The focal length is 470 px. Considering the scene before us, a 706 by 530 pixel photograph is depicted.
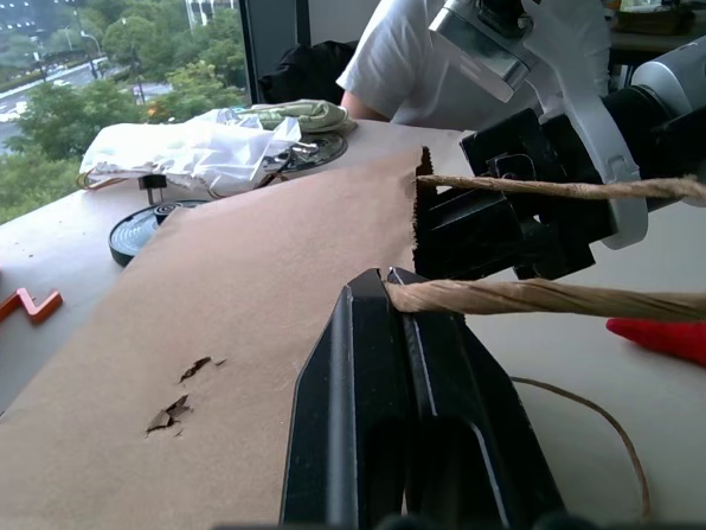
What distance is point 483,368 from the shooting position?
6.4 centimetres

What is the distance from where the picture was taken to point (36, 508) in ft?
0.41

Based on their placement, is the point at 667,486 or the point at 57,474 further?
the point at 667,486

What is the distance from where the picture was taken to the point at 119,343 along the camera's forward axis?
0.560 feet

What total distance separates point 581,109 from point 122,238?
1.359ft

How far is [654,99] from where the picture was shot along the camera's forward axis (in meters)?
0.17

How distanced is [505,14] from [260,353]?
0.448 feet

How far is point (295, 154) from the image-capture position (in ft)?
2.10

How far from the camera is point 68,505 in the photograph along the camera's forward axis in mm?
123

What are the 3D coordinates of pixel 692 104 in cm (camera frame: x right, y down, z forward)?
(11.7, -5.5, 16.0)

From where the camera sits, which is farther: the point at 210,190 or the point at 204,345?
the point at 210,190

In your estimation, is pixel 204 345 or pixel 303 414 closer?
pixel 303 414

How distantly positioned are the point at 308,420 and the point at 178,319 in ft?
0.41

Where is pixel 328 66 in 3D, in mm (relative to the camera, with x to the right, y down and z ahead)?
(-47, -385, 901)

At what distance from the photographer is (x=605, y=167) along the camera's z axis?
15.4cm

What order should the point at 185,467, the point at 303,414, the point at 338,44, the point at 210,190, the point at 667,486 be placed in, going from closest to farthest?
1. the point at 303,414
2. the point at 185,467
3. the point at 667,486
4. the point at 210,190
5. the point at 338,44

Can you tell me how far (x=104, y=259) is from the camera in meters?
0.44

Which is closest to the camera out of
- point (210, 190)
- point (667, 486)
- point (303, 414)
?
point (303, 414)

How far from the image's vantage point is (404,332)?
0.225 ft

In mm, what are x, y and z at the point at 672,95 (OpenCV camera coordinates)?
(113, -60, 165)

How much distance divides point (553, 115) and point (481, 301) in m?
0.12

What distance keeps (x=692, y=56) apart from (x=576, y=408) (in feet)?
0.57

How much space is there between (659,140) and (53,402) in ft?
0.74
